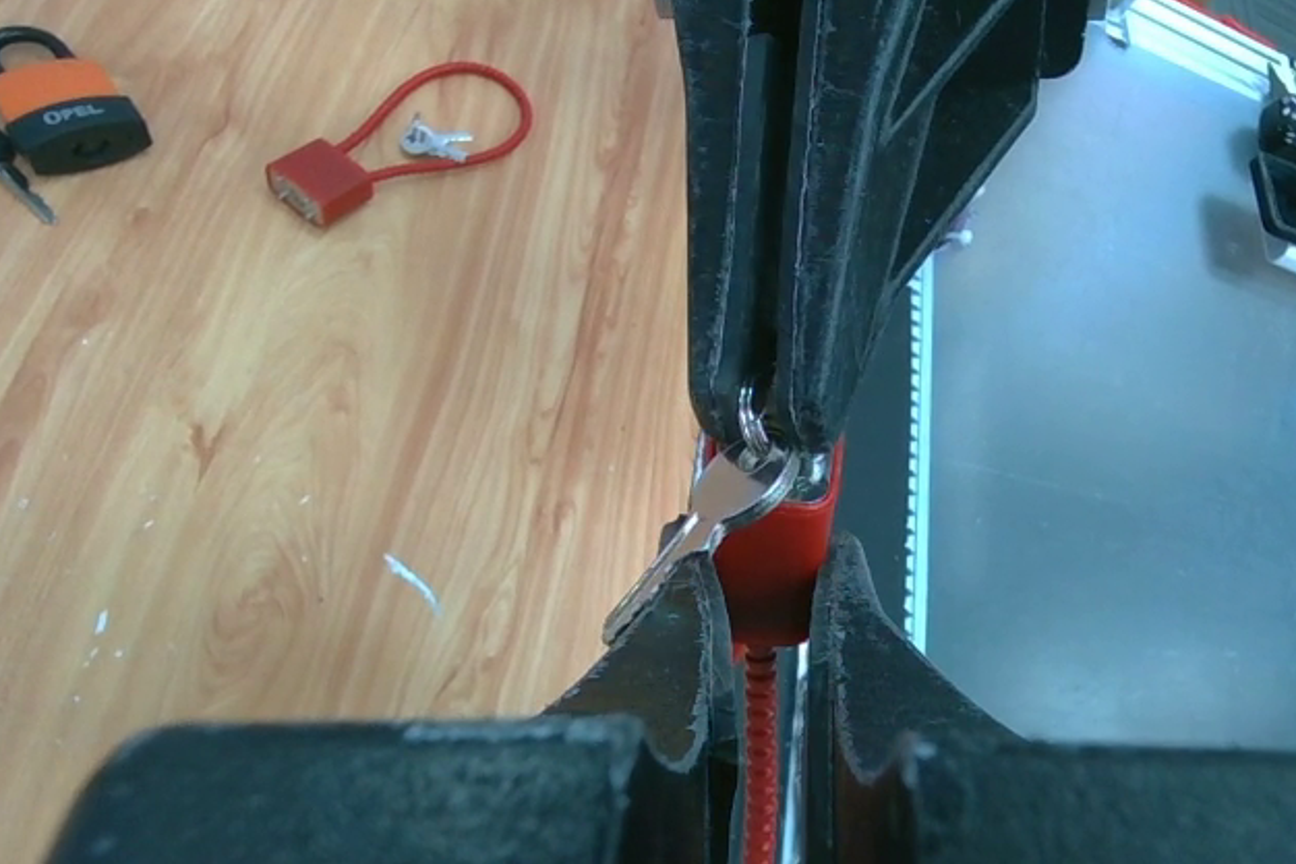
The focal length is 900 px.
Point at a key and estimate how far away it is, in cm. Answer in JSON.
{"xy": [740, 485], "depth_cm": 11.7}
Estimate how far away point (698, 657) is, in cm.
8.9
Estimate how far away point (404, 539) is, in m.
0.374
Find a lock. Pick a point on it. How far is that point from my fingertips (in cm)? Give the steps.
Where the fingertips would meet: pixel (775, 542), depth: about 14.9 cm
Lock: pixel (75, 127), depth: about 36.3 cm
Ahead = object depth - fingertip depth = 36.3 - 14.9 = 21.4 cm
Right of the fingertips: about -29.0 cm
Down from the fingertips: about -14.5 cm
Distance = sqrt(ahead^2 + right^2 + down^2) = sqrt(21.4^2 + (-29.0)^2 + (-14.5)^2) = 38.8 cm
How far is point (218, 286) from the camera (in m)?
0.385
